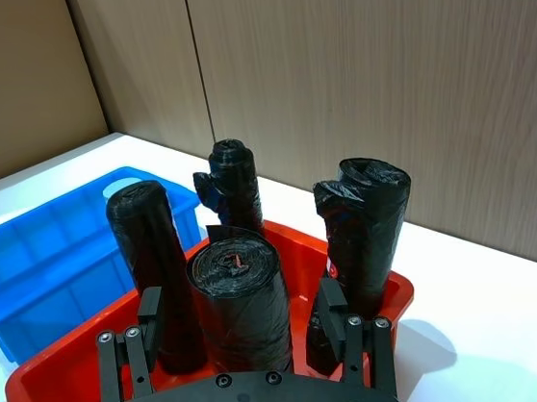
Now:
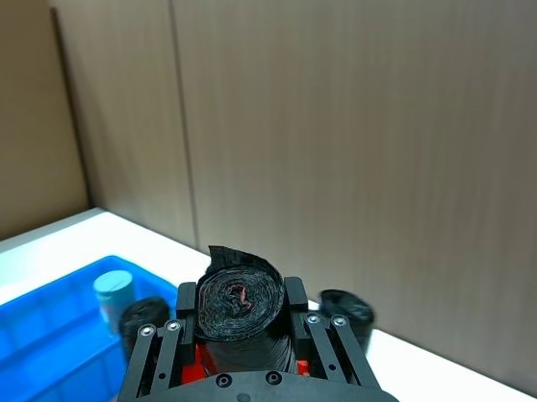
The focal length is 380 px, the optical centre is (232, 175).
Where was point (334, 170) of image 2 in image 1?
[361, 42]
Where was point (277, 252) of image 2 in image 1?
[301, 152]
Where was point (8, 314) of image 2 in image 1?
[21, 227]
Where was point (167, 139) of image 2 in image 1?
[175, 43]
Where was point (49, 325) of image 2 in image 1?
[67, 238]
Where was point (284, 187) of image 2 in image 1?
[304, 74]
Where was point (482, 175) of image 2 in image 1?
out of view
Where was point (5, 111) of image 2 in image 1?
[6, 33]
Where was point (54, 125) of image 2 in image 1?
[60, 47]
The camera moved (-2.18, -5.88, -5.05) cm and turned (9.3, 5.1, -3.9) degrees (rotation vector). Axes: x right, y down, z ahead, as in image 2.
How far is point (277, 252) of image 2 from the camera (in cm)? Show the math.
Match in image 1: (301, 152)
Lens distortion: small
Without the rotation = (301, 152) rotated by (-9.3, -5.1, 3.9) degrees = (266, 217)
Disparity in y = 217 − 252 = -35 px
Pixels from centre = 217 − 175 = 42 px
Depth = (focal length × move down − pixels from centre × move ahead) ÷ disparity = (380 × (-5.88) − 42 × (-5.05)) ÷ (-35) = (-2234.4 − (-212.1)) ÷ (-35) = -2022.3 ÷ (-35) = 57.8 cm
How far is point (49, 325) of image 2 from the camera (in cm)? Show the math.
Match in image 1: (67, 238)
Lens distortion: small
Without the rotation = (67, 238) rotated by (-9.3, -5.1, 3.9) degrees = (11, 294)
Disparity in x = 11 − 49 = -38 px
Pixels from centre = 11 − 232 = -221 px
Depth = (focal length × move right − pixels from centre × move ahead) ÷ disparity = (380 × (-2.18) − (-221) × (-5.05)) ÷ (-38) = (-828.4 − 1116.05) ÷ (-38) = -1944.45 ÷ (-38) = 51.2 cm
